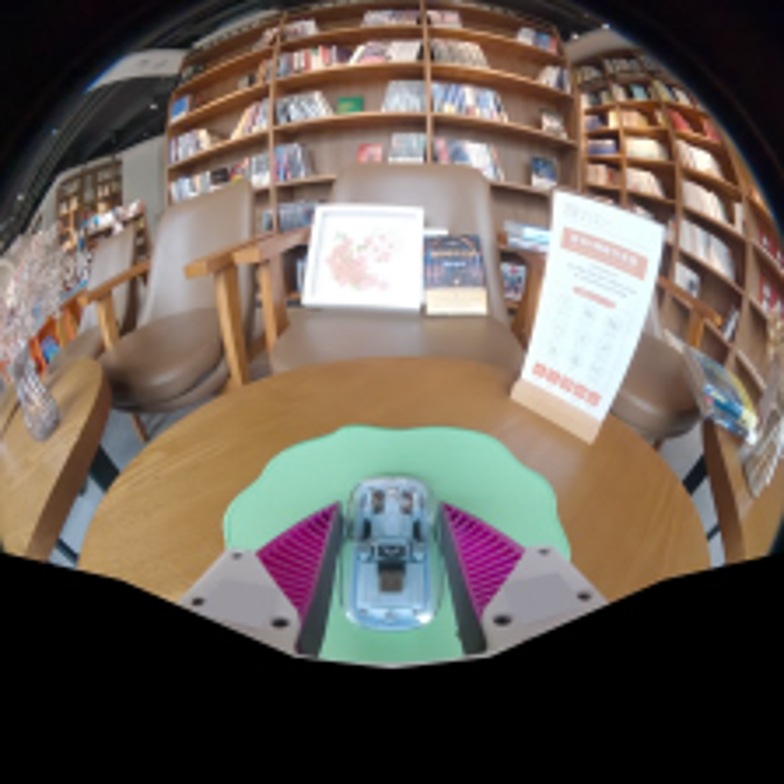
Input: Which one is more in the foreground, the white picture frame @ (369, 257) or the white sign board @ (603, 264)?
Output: white sign board
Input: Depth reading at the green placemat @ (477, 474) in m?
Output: 0.237
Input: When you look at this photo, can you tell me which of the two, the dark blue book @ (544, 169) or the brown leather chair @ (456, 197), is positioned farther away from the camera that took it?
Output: dark blue book
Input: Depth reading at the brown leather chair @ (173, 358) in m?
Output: 0.580
